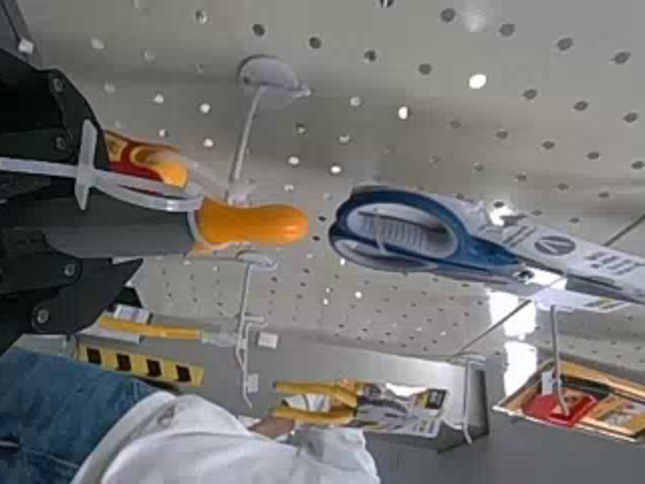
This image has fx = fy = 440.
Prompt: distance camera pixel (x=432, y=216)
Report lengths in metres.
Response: 0.194 m

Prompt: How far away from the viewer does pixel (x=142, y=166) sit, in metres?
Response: 0.188 m

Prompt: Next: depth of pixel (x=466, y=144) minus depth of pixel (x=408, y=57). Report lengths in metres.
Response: 0.042 m

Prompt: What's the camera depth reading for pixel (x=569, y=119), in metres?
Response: 0.241 m

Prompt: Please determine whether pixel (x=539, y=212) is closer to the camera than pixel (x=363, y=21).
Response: no

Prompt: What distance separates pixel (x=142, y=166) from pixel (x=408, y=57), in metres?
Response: 0.140 m

